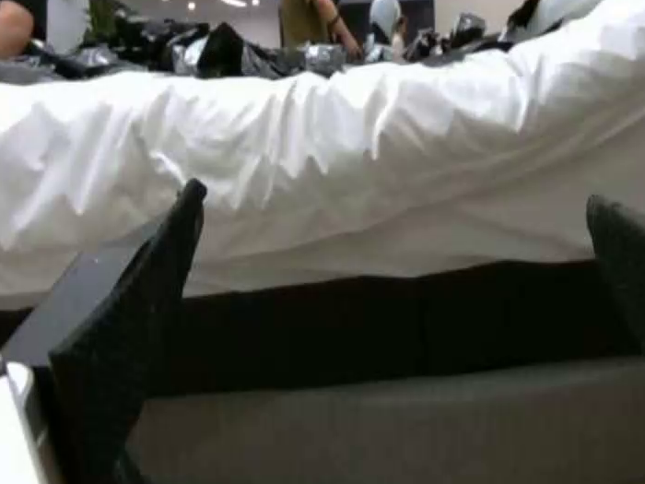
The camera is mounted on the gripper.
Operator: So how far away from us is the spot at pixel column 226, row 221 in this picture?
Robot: about 57.9 cm
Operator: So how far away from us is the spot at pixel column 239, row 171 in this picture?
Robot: about 57.5 cm
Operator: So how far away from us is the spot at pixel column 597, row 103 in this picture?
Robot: about 54.1 cm
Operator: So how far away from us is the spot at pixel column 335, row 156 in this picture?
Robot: about 56.1 cm
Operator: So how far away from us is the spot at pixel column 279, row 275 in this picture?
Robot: about 61.5 cm
